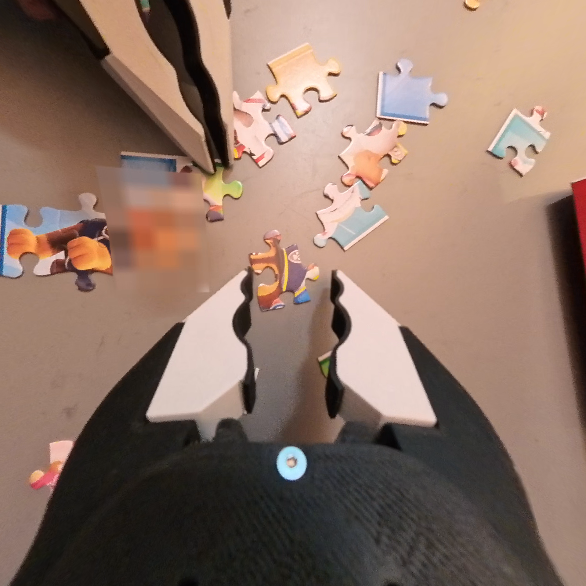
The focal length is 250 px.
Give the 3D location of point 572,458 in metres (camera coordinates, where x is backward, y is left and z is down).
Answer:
(-0.177, -0.201, 0.119)

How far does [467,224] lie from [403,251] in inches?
2.02

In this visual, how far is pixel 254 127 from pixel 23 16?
153mm

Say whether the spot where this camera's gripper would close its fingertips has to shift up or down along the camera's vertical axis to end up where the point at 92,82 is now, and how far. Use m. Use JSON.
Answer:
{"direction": "up", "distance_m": 0.118}

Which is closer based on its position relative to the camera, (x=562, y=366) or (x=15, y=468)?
(x=15, y=468)

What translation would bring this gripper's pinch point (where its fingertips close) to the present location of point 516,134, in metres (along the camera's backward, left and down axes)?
(-0.024, -0.161, -0.100)

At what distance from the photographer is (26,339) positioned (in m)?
0.148

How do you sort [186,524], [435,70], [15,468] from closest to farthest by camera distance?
[186,524] → [15,468] → [435,70]

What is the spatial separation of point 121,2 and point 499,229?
239 mm

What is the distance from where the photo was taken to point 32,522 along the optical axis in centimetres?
14.7

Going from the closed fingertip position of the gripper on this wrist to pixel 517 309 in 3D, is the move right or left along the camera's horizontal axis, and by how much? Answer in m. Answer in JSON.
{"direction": "right", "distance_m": 0.161}

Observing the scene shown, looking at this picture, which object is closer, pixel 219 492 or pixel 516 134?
pixel 219 492

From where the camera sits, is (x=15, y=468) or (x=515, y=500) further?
(x=15, y=468)

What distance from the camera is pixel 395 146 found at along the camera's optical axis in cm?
17.0

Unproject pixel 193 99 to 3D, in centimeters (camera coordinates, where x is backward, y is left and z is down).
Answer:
(-15.9, 6.5, -12.5)

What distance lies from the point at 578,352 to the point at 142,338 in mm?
304

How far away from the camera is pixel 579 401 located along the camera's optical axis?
17.8 cm

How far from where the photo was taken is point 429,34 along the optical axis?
0.571 ft

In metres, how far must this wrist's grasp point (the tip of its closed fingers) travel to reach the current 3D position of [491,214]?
0.150

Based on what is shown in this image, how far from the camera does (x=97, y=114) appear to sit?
0.506ft

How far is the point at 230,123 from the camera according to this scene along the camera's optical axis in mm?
142

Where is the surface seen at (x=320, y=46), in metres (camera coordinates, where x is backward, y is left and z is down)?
(-0.167, -0.019, -0.168)

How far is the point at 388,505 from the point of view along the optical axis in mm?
44

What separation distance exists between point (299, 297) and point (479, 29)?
0.233 meters

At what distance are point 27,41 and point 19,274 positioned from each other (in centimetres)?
14.3

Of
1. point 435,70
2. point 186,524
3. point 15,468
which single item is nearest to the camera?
point 186,524

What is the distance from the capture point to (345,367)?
0.246ft
